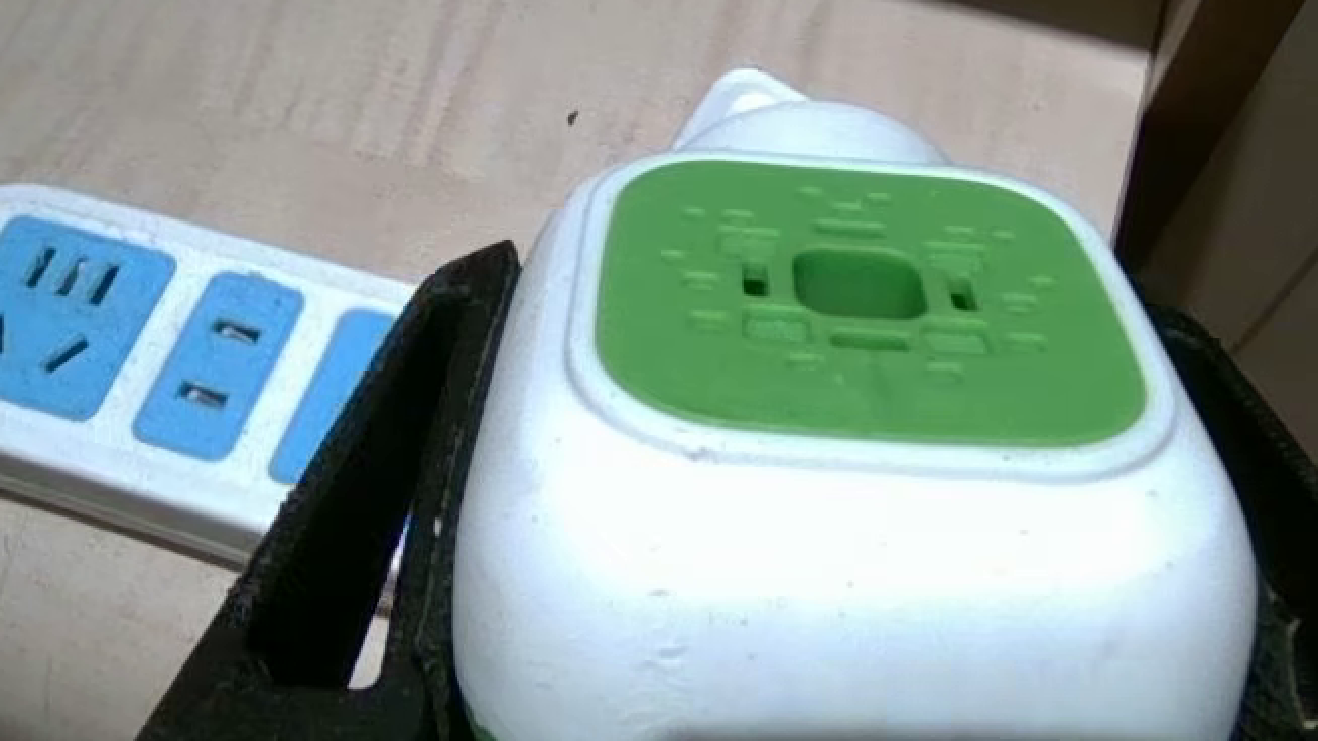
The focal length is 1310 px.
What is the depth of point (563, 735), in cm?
7.5
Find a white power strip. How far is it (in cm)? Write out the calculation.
Location: (105, 351)
Edge pixels: (71, 509), (162, 215)
Apparent span = sqrt((162 - 71)^2 + (509 - 215)^2) = 308 px
Actual span ≈ 5.4 cm
Distance from the camera = focal length * actual span / apparent span = 1310 * 5.4 / 308 = 23.0 cm
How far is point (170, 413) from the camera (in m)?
0.213
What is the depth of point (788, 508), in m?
0.075
